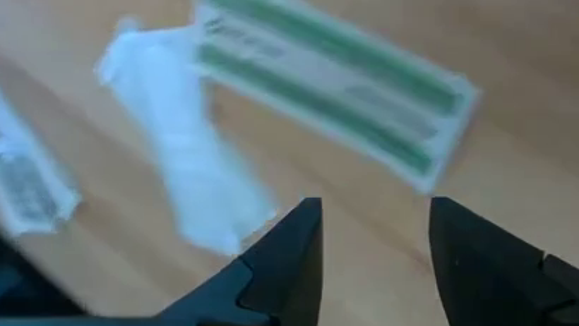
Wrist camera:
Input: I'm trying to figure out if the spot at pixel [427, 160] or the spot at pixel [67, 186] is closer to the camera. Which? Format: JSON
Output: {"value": "spot at pixel [427, 160]"}
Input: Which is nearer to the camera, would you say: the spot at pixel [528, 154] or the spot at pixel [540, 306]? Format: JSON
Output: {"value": "spot at pixel [540, 306]"}
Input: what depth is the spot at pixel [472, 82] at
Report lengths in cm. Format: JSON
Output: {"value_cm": 10.8}
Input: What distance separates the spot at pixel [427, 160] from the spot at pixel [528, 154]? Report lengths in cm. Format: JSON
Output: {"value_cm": 2.7}
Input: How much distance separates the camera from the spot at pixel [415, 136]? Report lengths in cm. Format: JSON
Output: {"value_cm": 12.3}
